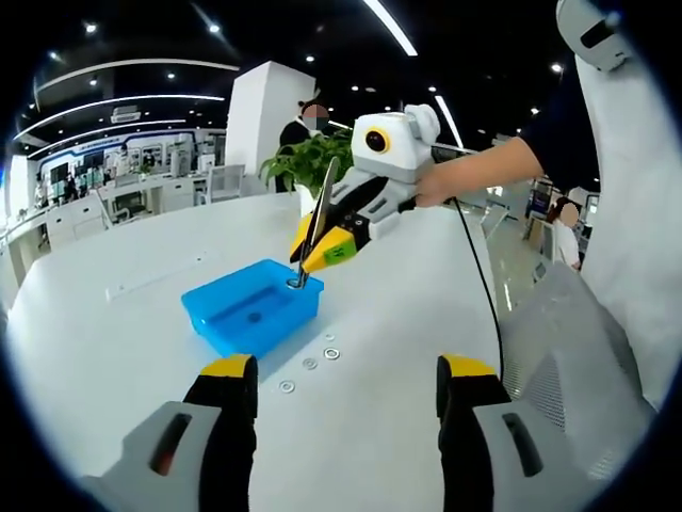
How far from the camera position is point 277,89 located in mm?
2530

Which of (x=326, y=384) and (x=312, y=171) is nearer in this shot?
(x=326, y=384)

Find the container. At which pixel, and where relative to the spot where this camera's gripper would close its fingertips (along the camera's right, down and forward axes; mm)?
[254, 309], offset (-139, 20, 194)

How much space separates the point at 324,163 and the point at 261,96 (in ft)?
9.524

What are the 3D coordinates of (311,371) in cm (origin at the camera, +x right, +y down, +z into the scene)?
(-3.8, 12.9, 22.8)

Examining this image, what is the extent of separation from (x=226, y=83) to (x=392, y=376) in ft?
16.425

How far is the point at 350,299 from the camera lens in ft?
1.228

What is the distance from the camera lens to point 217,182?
85.06 inches

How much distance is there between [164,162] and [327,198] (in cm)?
595.8

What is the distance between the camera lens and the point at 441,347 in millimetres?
279

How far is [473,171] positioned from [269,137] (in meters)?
3.266

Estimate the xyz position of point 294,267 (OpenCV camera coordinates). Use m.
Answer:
(-0.105, 0.021, 0.457)

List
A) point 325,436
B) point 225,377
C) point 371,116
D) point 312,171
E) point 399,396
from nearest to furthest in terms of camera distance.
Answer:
point 225,377 → point 325,436 → point 371,116 → point 399,396 → point 312,171

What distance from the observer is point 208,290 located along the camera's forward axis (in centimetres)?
26.5

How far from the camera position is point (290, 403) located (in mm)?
185

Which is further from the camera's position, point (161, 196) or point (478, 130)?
point (478, 130)

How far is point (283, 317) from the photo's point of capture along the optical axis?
0.253 metres

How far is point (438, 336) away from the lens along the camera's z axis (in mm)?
301
